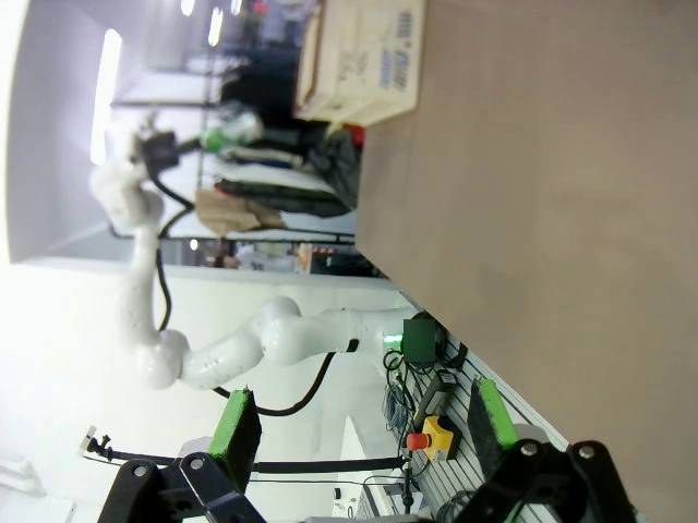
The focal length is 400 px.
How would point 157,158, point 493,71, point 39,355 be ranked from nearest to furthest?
point 493,71 < point 157,158 < point 39,355

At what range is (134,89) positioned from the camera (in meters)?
1.855

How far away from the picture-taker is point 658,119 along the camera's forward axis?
231 mm

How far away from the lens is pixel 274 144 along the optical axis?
5.578 ft

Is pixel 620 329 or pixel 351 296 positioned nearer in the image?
pixel 620 329

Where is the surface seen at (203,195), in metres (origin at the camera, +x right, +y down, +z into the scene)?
(-0.659, -0.344, 1.726)

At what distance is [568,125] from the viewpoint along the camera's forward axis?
0.338 m

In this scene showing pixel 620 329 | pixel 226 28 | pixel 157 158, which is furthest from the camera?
pixel 226 28

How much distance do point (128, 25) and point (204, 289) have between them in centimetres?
159.6

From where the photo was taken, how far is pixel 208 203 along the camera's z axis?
172.0cm

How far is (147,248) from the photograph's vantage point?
0.862 m

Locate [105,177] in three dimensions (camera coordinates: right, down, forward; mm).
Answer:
(-550, -214, 780)

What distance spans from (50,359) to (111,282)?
0.578m

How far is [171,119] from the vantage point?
1.947 m

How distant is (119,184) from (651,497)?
3.292ft

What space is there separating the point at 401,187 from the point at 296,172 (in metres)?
1.019

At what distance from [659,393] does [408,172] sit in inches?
24.38

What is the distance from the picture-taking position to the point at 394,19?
2.182 ft

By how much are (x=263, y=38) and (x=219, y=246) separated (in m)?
1.245

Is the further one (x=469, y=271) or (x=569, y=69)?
(x=469, y=271)

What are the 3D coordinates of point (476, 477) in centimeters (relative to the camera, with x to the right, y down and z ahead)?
(24.4, 39.6, 68.0)

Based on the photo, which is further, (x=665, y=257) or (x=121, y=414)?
(x=121, y=414)

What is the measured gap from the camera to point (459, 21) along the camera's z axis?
0.547 metres
